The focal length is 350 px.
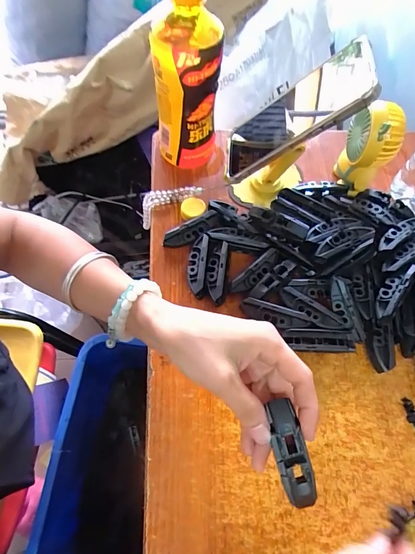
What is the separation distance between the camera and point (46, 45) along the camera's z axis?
1098 mm

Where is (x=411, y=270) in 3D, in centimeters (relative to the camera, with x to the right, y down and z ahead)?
(20.4, -0.6, 34.9)

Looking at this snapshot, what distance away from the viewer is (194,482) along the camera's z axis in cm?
30.4

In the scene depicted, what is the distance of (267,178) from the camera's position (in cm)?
42.3

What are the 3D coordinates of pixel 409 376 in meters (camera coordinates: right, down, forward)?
(0.205, 0.101, 0.353)

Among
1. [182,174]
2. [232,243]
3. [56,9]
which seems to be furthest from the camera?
[56,9]

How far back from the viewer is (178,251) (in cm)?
39.6

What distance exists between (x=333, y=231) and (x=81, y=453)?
2.287ft

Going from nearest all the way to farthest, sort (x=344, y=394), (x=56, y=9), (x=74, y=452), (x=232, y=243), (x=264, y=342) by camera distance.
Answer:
(x=264, y=342) → (x=344, y=394) → (x=232, y=243) → (x=74, y=452) → (x=56, y=9)

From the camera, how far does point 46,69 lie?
3.001 feet

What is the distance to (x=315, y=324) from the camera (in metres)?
0.35

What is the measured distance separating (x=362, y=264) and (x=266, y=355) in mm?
204

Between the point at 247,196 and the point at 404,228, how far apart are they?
18.2 centimetres

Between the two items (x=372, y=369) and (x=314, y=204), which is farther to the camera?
(x=314, y=204)

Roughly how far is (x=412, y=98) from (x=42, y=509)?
3.875 feet

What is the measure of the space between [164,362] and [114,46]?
0.57 meters

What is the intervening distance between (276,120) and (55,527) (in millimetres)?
847

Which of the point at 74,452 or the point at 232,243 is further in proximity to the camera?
the point at 74,452

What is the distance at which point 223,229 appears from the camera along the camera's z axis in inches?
15.46

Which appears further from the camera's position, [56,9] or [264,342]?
[56,9]

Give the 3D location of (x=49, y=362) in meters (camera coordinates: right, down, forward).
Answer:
(-0.287, 0.156, 0.629)

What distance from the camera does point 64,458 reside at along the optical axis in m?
0.74

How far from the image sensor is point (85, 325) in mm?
1022
